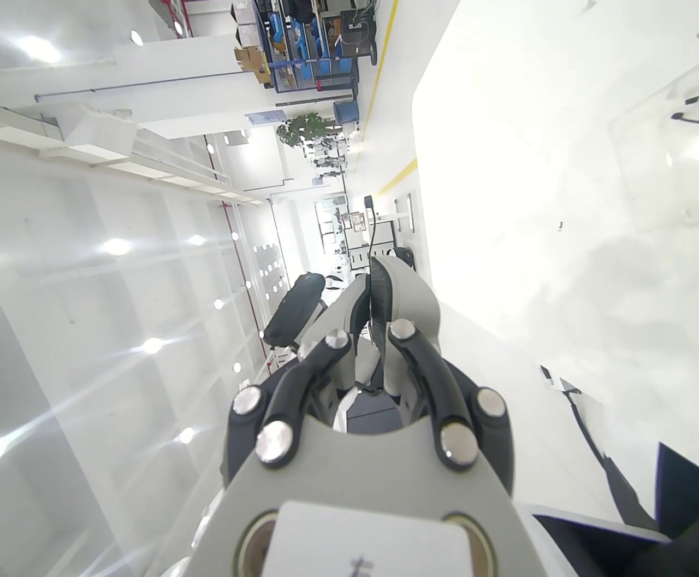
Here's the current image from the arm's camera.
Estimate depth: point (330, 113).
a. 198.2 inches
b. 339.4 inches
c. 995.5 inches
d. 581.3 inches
a. 198.2 inches
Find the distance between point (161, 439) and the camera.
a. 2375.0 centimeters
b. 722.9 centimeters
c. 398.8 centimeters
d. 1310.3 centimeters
c. 398.8 centimeters
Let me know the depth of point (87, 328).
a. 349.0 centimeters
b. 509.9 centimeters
a. 349.0 centimeters
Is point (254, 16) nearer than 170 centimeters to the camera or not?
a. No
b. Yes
a. No
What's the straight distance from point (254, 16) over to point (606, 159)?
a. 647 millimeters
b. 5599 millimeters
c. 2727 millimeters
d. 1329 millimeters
b. 5599 millimeters
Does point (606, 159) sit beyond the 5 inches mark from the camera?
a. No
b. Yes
b. Yes
